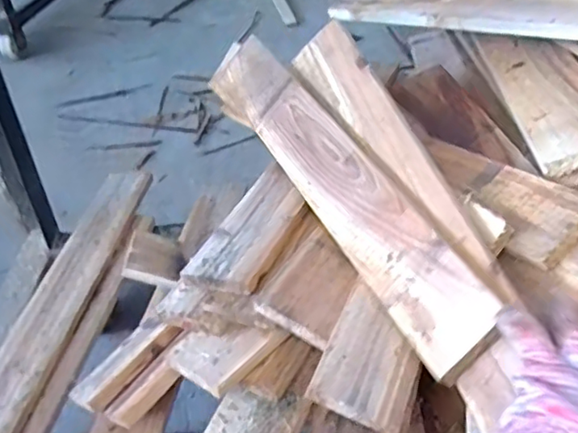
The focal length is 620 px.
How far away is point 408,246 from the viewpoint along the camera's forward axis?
1.668 feet

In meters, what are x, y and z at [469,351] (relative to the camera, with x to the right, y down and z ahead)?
(0.130, 0.097, 0.445)

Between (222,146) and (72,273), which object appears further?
(222,146)

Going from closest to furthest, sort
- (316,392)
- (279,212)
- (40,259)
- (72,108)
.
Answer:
(316,392)
(279,212)
(40,259)
(72,108)

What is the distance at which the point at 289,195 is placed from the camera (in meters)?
0.653

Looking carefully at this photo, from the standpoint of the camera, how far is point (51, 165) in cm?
139.0

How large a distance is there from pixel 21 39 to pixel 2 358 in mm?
1732

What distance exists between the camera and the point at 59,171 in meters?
1.412

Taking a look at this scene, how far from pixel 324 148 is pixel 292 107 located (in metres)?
0.076

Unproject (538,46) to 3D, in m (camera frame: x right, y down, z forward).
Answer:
(0.261, -0.178, 0.645)

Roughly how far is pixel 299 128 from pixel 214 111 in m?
1.048

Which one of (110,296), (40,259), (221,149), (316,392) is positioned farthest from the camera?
(221,149)

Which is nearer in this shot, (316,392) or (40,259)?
(316,392)

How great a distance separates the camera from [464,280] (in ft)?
1.521

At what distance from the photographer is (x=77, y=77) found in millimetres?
2028

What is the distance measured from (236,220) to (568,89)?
13.49 inches

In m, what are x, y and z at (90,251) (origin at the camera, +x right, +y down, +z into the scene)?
(-0.273, 0.048, 0.851)

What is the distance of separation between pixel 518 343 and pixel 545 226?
0.134 meters

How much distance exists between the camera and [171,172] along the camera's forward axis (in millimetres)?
1446

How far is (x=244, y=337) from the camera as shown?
0.553 meters

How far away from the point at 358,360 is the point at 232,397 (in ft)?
0.411

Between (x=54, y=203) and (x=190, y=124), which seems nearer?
(x=54, y=203)

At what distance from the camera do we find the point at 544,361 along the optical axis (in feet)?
1.226
